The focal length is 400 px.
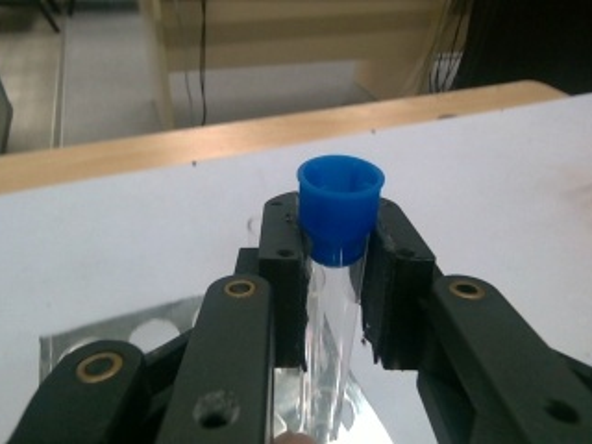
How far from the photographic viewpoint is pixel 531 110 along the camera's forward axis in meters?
0.528

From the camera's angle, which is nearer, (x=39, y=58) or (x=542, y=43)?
(x=542, y=43)

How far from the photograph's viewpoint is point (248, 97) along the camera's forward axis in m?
2.010

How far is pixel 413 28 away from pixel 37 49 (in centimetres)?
229.4

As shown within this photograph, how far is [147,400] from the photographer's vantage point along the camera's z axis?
2.41 inches

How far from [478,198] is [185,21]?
4.213 ft

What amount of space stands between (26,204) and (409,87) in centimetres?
185.3

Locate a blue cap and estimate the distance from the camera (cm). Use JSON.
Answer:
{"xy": [341, 209], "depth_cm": 8.8}

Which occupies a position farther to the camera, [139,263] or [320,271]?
[139,263]

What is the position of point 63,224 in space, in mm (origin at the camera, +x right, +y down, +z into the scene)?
(-172, 2, 291)

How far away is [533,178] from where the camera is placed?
0.396 metres

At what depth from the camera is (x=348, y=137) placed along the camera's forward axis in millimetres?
430

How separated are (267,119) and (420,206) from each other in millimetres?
228

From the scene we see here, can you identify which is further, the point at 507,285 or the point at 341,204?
the point at 507,285

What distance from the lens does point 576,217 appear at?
0.352m

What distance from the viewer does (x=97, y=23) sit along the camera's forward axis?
9.936ft

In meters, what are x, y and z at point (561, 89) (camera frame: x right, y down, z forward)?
(0.815, -0.407, 1.245)

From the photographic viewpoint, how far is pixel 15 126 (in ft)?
5.584
